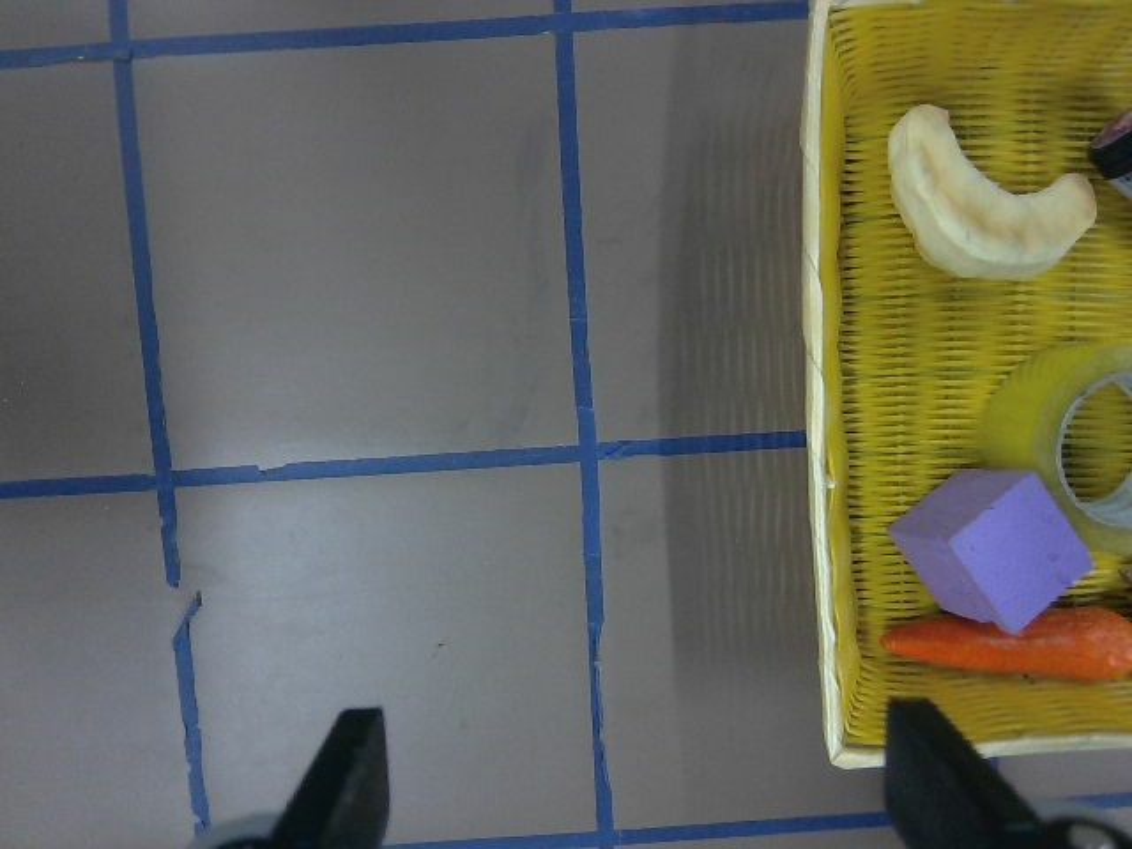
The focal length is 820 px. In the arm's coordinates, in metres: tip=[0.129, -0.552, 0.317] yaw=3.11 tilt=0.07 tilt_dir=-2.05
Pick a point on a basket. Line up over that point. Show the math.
Basket: pixel (910, 344)
Spot straight below the gripper: (580, 503)
Offset right in the picture ≈ 0.189 m
Offset up in the picture ≈ 0.088 m
Picture right, in the arm's axes = (cos(yaw), sin(yaw)) = (cos(3.11), sin(3.11)) = (-1.000, 0.032)
Picture up, in the arm's axes = (-sin(yaw), cos(yaw)) = (-0.032, -1.000)
Move = offset right × picture right + offset up × picture up = 0.189 × (-1.000, 0.032) + 0.088 × (-0.032, -1.000) = (-0.192, -0.082) m
New position = tip + move = (0.129, -0.552) + (-0.192, -0.082) = (-0.063, -0.634) m
Length of the move = √((-0.192)² + (-0.082)²) = 0.209 m
Already lined up (within 0.02 m)? 0.209 ≥ 0.02, so no
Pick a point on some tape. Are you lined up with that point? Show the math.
Tape: pixel (1028, 416)
Spot straight below the gripper: (580, 503)
Offset right in the picture ≈ 0.237 m
Offset up in the picture ≈ 0.046 m
Picture right, in the arm's axes = (cos(yaw), sin(yaw)) = (cos(3.11), sin(3.11)) = (-1.000, 0.032)
Picture up, in the arm's axes = (-sin(yaw), cos(yaw)) = (-0.032, -1.000)
Move = offset right × picture right + offset up × picture up = 0.237 × (-1.000, 0.032) + 0.046 × (-0.032, -1.000) = (-0.238, -0.038) m
New position = tip + move = (0.129, -0.552) + (-0.238, -0.038) = (-0.109, -0.590) m
Length of the move = √((-0.238)² + (-0.038)²) = 0.241 m
Lined up (within 0.02 m)? 0.241 ≥ 0.02, so no
